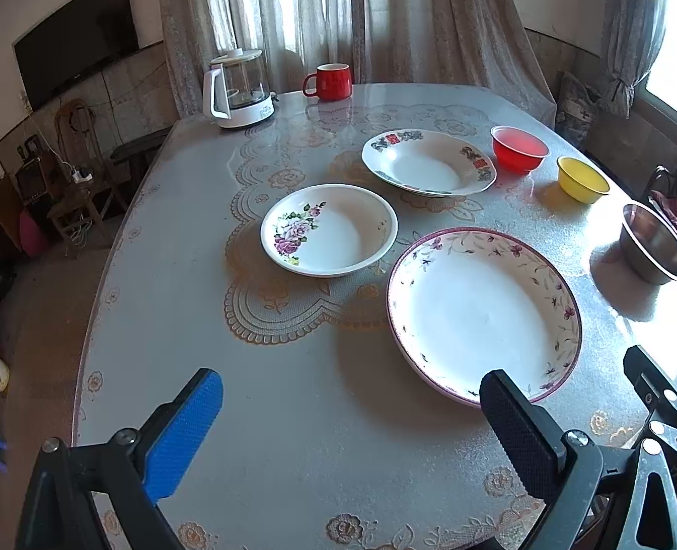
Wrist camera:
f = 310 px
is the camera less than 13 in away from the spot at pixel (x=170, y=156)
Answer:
No
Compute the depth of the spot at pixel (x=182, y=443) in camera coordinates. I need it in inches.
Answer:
3.0 in
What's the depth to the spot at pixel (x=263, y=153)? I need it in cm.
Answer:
51.4 cm
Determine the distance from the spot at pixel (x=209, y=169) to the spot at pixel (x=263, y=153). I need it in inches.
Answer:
4.0 in
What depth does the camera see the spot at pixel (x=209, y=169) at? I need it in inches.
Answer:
19.5 in
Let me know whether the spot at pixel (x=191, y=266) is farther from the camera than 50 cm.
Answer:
No
